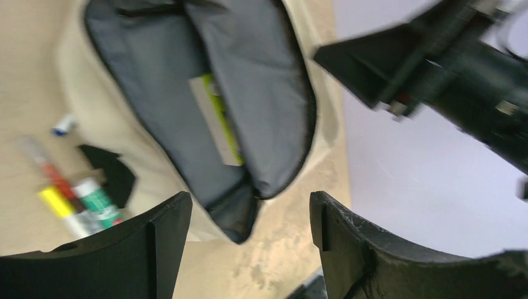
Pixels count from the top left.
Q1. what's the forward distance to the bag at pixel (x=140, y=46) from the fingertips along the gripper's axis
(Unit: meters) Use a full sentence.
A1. The forward offset of the bag at pixel (x=140, y=46) from the gripper's fingertips along the gripper's axis is 0.209 meters.

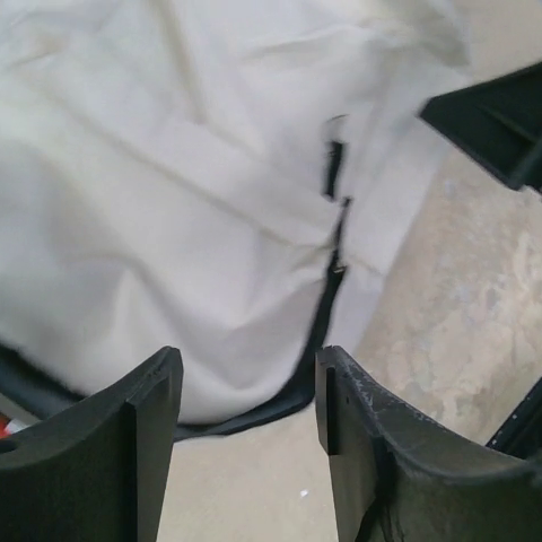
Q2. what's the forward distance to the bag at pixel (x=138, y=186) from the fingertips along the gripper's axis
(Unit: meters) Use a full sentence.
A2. The forward offset of the bag at pixel (x=138, y=186) from the gripper's fingertips along the gripper's axis is 0.160 meters.

